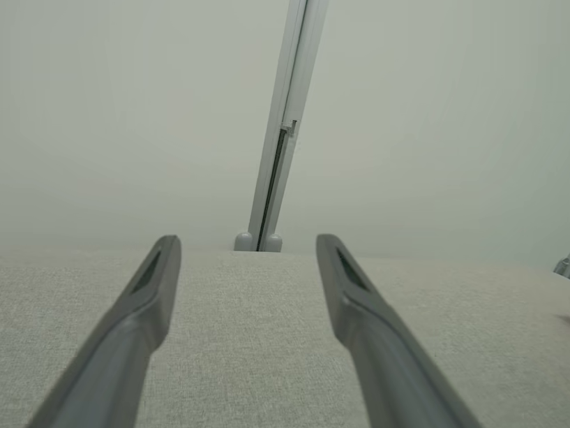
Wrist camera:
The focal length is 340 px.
From the viewpoint of this photo, the spot at [244, 286] is 0.36 metres away.
The spot at [377, 170] lies at roughly 0.81 metres from the camera.
A string stretched from the spot at [377, 170] to the spot at [244, 286] would measure 0.55 metres.
The camera is separated from the spot at [395, 285] by 0.43 metres.
From the camera's viewpoint, the farther of the spot at [409, 10] and the spot at [297, 258] is the spot at [409, 10].
